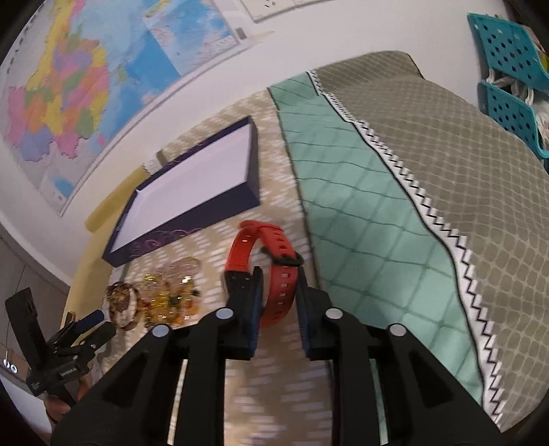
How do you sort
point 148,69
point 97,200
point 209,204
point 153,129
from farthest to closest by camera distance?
1. point 97,200
2. point 153,129
3. point 148,69
4. point 209,204

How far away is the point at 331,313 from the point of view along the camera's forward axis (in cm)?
7.7

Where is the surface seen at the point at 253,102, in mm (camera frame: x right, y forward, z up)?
(-46, 365, 231)

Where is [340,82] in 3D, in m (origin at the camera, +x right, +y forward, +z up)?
(0.125, 0.334, 0.271)

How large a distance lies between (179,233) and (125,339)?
15.4cm

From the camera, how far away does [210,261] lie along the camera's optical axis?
7.49 inches

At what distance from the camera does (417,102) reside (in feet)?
0.630

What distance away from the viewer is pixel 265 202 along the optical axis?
0.678 ft

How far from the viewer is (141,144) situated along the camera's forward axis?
1.355ft

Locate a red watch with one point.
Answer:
(270, 260)

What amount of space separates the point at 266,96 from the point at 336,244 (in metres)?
0.340

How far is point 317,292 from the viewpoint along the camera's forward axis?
94 millimetres

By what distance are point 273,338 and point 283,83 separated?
40.8cm

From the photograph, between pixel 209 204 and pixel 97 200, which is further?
pixel 97 200

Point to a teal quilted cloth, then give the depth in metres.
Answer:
[360, 213], 0.150 metres

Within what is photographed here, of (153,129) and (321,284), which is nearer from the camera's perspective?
(321,284)

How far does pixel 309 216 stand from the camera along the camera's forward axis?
0.556ft

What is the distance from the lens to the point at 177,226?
22.3 centimetres

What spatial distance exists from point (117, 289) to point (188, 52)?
43.4cm
